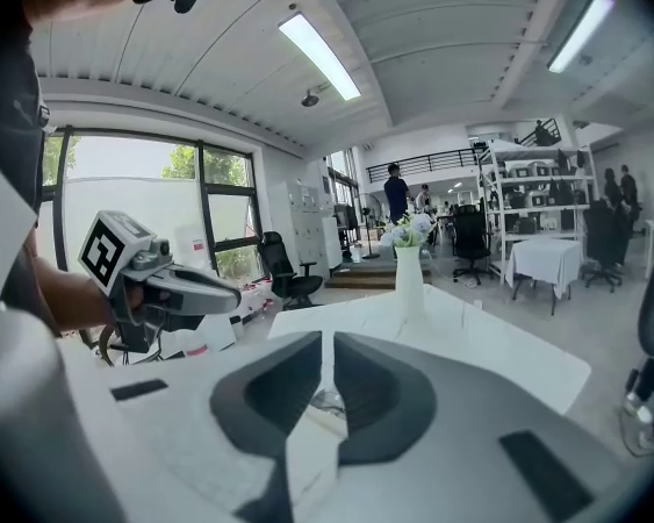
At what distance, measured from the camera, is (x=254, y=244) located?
2883mm

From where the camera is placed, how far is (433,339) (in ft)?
1.315

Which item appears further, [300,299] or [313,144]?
[313,144]

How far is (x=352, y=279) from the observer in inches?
123.19

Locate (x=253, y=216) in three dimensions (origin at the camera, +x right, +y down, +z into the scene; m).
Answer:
(-1.270, -0.762, 2.830)

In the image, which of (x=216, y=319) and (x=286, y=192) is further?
(x=286, y=192)

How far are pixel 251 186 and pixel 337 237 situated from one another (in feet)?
6.471

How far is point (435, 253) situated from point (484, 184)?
5.671 ft

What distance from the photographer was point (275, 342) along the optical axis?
0.090 meters

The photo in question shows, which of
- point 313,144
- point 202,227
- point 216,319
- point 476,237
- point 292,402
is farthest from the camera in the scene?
point 313,144

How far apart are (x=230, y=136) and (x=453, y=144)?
16.454ft

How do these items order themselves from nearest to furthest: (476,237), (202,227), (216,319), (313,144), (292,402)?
(292,402), (216,319), (202,227), (476,237), (313,144)

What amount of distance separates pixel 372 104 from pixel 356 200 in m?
2.660

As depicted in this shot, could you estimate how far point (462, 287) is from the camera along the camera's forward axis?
6.890ft

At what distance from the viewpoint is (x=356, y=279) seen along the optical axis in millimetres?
3102

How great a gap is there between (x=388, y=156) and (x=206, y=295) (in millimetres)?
5373

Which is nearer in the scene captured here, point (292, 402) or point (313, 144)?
point (292, 402)

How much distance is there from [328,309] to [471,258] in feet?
8.395

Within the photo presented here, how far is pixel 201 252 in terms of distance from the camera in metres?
1.558

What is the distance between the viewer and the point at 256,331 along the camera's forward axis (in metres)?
1.988

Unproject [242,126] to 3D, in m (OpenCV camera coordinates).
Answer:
(-1.255, -1.959, 1.980)

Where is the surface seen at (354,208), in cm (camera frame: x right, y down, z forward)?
(76.1, -144.0, 458.6)

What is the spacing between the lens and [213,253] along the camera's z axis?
2124 mm
